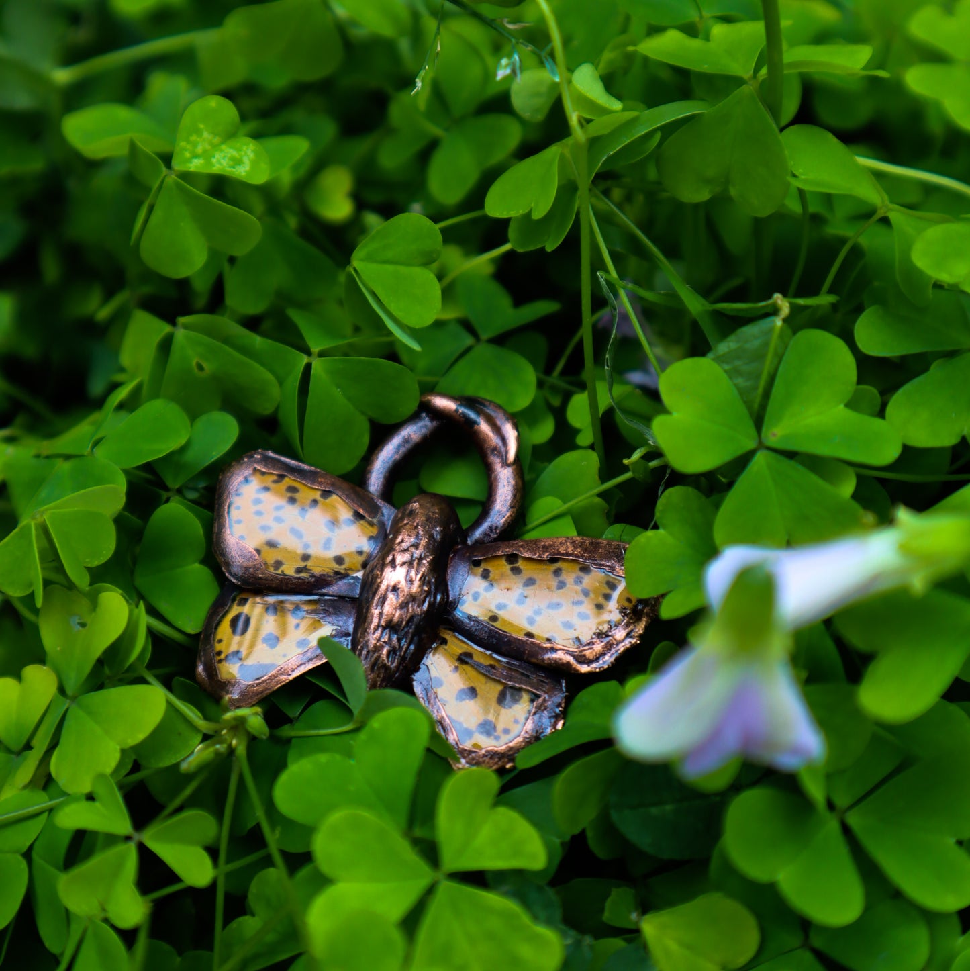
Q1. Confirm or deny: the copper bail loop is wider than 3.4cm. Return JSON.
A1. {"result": false}

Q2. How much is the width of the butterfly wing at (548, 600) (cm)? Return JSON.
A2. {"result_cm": 1.3}

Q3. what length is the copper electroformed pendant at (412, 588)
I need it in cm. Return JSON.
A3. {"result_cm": 4.4}

